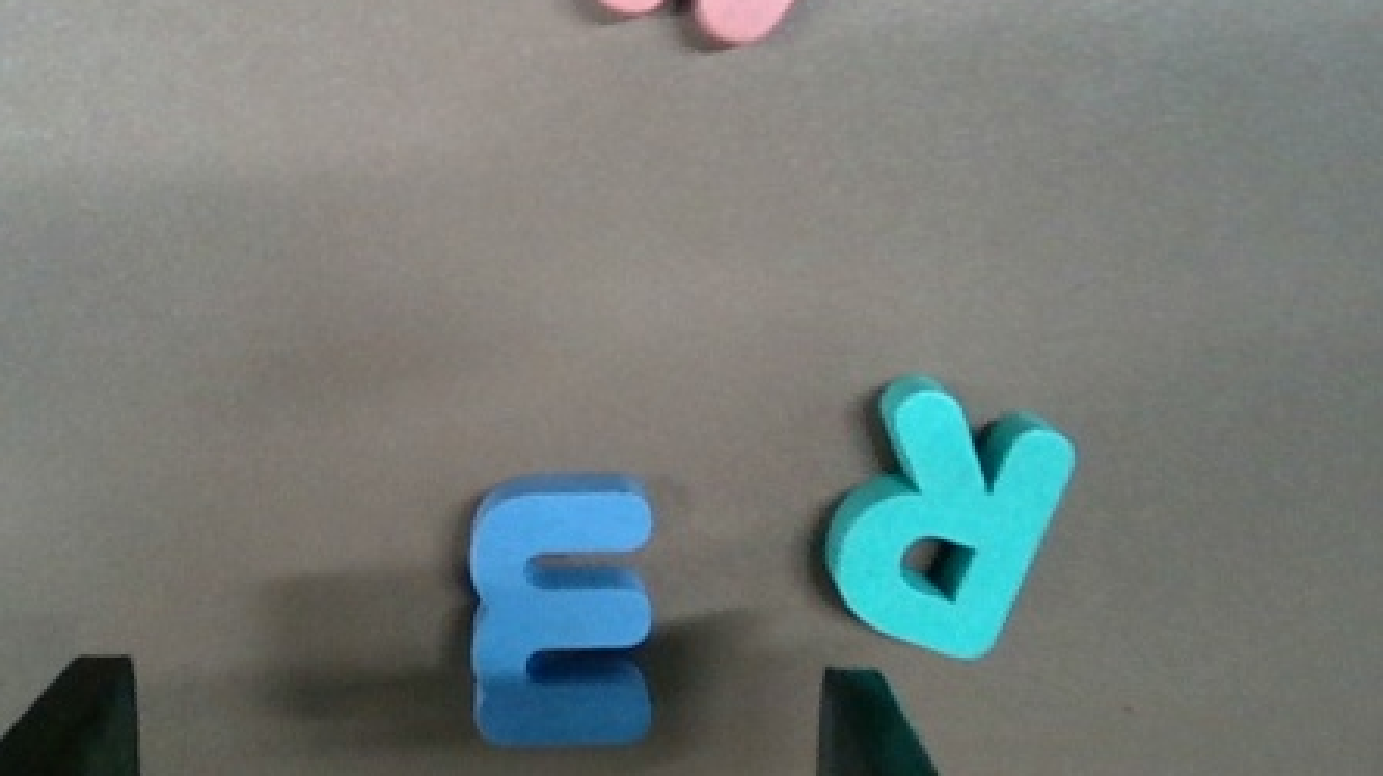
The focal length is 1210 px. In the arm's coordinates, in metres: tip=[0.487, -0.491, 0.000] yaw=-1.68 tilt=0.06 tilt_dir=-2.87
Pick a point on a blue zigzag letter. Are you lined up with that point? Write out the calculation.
Blue zigzag letter: at (556, 631)
Going straight down, the gripper lands at: (478, 728)
Offset right in the image ≈ 0.012 m
Offset up in the image ≈ 0.014 m
Image right, in the arm's axes = (cos(yaw), sin(yaw)) = (cos(-1.68), sin(-1.68)) = (-0.109, -0.994)
Image up, in the arm's axes = (-sin(yaw), cos(yaw)) = (0.994, -0.109)
Move = offset right × image right + offset up × image up = 0.012 × (-0.109, -0.994) + 0.014 × (0.994, -0.109) = (0.013, -0.013) m
Target = tip + move = (0.487, -0.491) + (0.013, -0.013) = (0.500, -0.504) m
Length of the move = √(0.013² + (-0.013)²) = 0.018 m
Lined up (within 0.02 m)? 0.018 < 0.02, so yes
